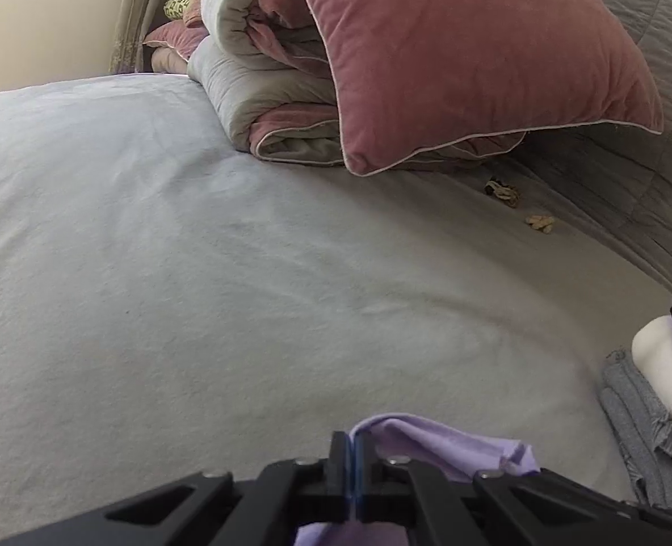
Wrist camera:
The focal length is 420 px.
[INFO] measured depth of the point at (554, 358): 0.288 meters.
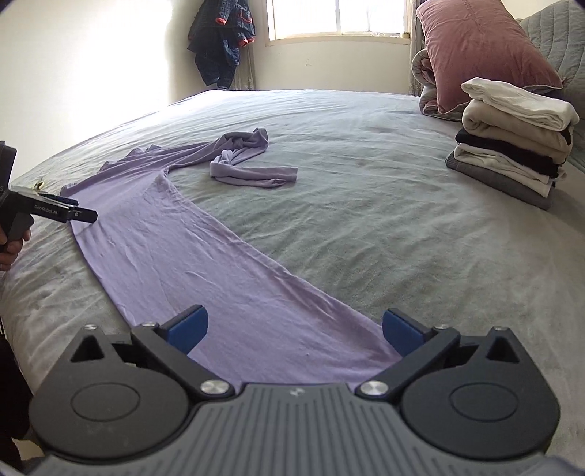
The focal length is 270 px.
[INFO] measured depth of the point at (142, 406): 0.043 meters.
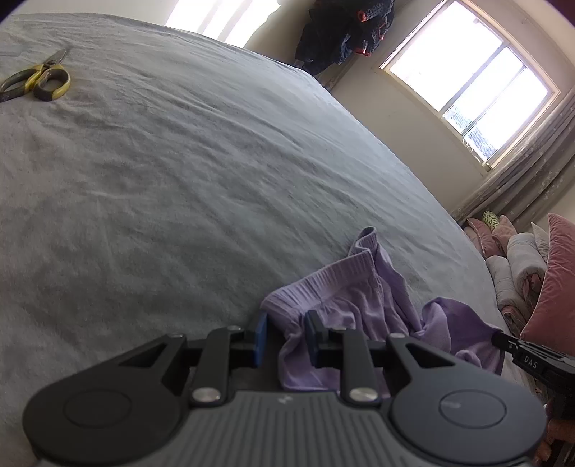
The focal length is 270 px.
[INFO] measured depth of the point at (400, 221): 0.485 meters.
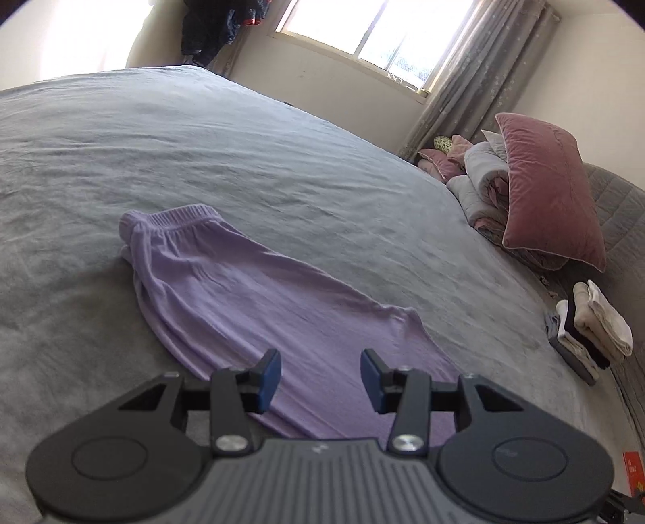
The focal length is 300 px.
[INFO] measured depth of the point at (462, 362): 0.315 meters.
